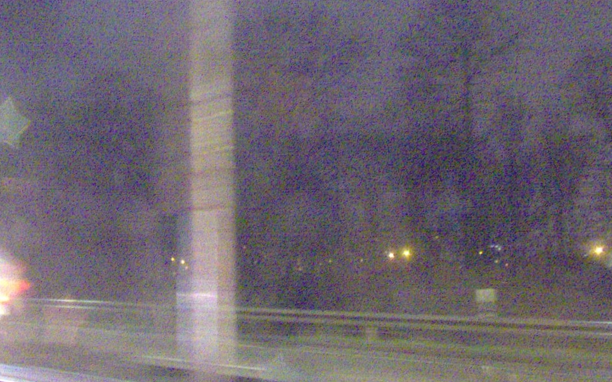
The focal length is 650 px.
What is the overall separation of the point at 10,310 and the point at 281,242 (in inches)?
393

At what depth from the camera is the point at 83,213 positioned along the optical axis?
41993 millimetres

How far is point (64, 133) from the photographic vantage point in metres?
46.4

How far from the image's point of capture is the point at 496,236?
3496 centimetres

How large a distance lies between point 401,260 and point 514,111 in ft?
115

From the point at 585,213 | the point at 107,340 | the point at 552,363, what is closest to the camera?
the point at 552,363

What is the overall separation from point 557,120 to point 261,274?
23904 millimetres

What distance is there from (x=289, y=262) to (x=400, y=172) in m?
4.22

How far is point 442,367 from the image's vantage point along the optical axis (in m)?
11.9

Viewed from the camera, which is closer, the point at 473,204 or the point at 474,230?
the point at 474,230

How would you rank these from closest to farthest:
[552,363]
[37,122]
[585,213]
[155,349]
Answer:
[552,363], [155,349], [585,213], [37,122]

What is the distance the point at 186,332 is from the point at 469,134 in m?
25.3

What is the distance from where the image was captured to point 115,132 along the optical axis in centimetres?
4601

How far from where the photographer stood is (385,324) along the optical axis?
13.9 metres

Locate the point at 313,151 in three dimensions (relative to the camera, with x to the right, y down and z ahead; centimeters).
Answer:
(31, -219, 3815)

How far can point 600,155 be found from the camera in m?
43.1

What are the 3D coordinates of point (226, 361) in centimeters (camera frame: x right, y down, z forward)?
(-145, 306, 1168)

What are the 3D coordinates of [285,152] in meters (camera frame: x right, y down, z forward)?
(-1.30, -2.27, 40.10)

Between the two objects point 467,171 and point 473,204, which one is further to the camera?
point 473,204

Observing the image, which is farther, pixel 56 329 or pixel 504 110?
pixel 504 110

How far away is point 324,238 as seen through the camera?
2013 cm

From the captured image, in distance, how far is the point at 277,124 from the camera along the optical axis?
133 ft

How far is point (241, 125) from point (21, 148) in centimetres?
3079
